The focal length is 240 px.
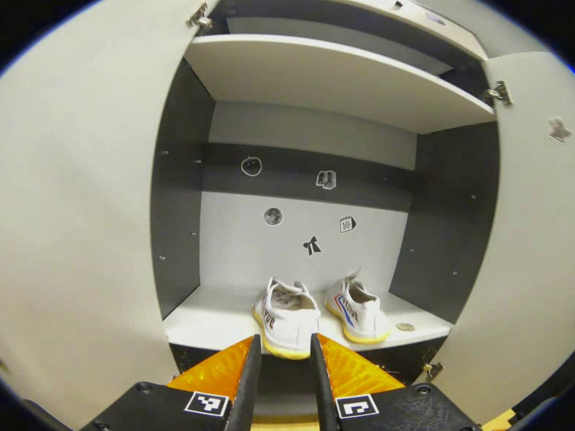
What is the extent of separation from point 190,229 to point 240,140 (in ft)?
0.810

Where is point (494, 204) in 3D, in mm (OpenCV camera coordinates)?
(316, -30, 254)

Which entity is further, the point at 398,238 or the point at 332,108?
the point at 398,238

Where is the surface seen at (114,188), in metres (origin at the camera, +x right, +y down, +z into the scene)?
(-0.165, -0.035, 0.178)

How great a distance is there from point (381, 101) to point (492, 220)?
319 millimetres

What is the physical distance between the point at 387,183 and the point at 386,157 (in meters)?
0.076

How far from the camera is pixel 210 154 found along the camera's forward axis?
19.49 inches

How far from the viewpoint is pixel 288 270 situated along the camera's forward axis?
0.581 metres

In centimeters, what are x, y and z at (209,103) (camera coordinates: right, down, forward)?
(-17.3, -28.6, 44.4)

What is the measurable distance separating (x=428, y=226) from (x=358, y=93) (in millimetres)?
341

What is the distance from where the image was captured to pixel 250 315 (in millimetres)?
371

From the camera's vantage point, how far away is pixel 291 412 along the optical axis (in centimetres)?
28.0

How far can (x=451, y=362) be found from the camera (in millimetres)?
243

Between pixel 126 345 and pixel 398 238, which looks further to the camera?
pixel 398 238

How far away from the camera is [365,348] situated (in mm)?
274

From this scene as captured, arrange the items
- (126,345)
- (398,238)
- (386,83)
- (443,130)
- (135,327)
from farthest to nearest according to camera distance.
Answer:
1. (398,238)
2. (443,130)
3. (386,83)
4. (135,327)
5. (126,345)

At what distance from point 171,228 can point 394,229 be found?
525 mm

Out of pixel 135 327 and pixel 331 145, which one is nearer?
pixel 135 327

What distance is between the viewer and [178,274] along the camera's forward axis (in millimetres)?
389

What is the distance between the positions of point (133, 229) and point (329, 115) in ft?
1.555

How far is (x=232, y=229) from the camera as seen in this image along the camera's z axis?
0.543 meters

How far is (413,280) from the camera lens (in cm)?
45.1

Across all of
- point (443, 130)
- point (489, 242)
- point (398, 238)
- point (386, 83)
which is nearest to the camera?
point (489, 242)
